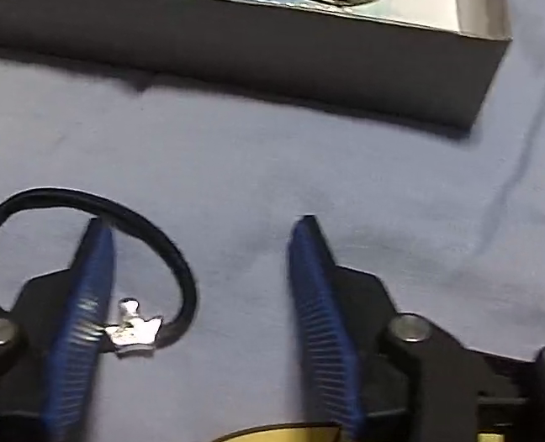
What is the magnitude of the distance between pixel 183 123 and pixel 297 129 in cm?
3.4

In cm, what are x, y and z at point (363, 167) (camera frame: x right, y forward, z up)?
(2.6, 14.4, 1.4)

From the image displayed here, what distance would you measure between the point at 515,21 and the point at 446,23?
1.43 inches

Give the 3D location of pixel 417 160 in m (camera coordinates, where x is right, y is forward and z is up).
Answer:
(0.042, 0.147, 0.016)

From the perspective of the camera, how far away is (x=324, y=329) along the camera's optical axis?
0.10m

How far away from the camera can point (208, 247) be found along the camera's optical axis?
0.422 ft

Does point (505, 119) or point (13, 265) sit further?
point (505, 119)

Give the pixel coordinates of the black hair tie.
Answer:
(69,208)

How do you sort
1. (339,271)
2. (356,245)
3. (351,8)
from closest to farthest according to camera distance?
1. (339,271)
2. (356,245)
3. (351,8)

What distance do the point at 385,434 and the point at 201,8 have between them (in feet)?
0.39

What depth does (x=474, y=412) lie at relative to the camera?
69 mm

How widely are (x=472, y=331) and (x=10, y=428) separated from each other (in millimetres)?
101

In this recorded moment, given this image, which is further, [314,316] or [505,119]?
[505,119]

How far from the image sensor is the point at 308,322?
11.0 centimetres

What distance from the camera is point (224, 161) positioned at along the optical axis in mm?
143

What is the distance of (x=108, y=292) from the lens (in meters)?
0.12

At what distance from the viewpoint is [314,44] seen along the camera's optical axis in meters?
0.14

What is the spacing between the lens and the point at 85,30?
0.15m
